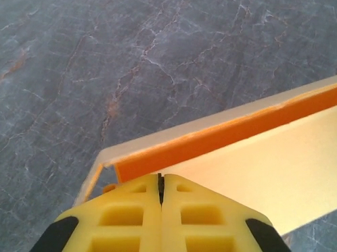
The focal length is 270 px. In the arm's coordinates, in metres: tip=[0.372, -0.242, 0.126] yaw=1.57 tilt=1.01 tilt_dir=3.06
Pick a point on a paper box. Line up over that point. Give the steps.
Paper box: at (283, 164)
Going straight down, the gripper lands at: (143, 221)
Error right in the picture ≈ 0.058 m
Error up in the picture ≈ 0.015 m
Picture right, in the arm's axes = (cos(yaw), sin(yaw)) = (cos(1.57), sin(1.57)) = (0.001, 1.000)
Picture up, in the arm's axes = (-sin(yaw), cos(yaw)) = (-1.000, 0.001)
Move = error right × picture right + error up × picture up = 0.058 × (0.001, 1.000) + 0.015 × (-1.000, 0.001) = (-0.015, 0.058) m
New position = tip + move = (0.372, -0.242) + (-0.015, 0.058) = (0.357, -0.184) m
Length of the move = √((-0.015)² + 0.058²) = 0.060 m
Lined up to begin with (within 0.02 m)? 0.060 ≥ 0.02, so no
